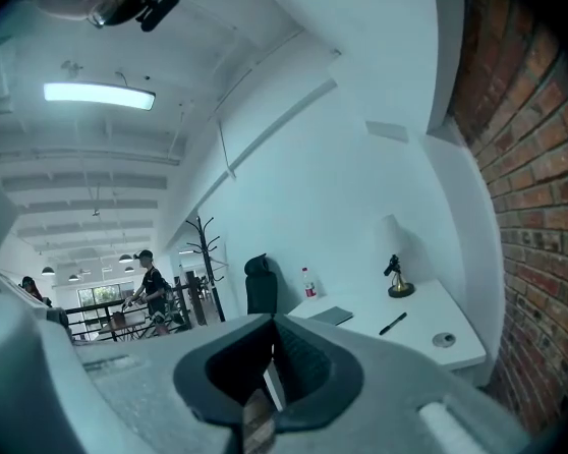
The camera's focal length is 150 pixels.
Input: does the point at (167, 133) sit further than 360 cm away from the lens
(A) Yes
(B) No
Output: (B)
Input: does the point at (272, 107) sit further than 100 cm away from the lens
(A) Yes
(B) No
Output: (A)
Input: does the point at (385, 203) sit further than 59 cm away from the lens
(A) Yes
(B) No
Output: (A)
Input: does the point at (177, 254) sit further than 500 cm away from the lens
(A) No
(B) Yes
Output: (A)
